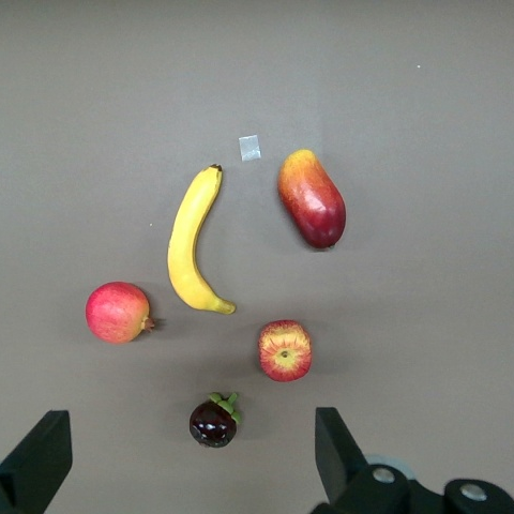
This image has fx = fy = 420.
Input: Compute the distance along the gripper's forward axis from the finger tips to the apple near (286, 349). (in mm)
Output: Roughly 321 millimeters ahead of the tips.
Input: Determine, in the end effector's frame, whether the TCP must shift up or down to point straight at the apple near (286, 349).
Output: Go down.
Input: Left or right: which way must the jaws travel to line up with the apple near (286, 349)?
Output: It's right for the apple near (286, 349).
